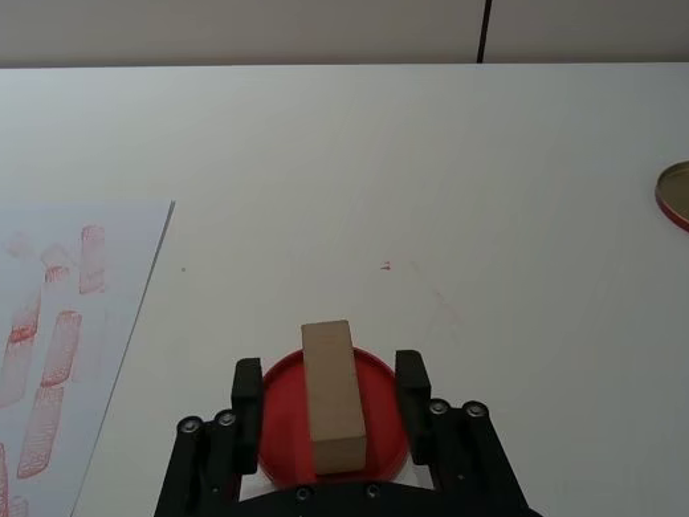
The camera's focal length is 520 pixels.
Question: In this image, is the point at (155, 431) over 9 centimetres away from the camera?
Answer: yes

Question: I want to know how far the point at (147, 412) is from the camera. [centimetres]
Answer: 22.3

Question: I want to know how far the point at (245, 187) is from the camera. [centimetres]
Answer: 30.7

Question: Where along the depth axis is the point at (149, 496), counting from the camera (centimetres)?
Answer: 20.0

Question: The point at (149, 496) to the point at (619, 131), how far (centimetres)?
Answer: 32.2

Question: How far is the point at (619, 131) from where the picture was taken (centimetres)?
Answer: 32.5

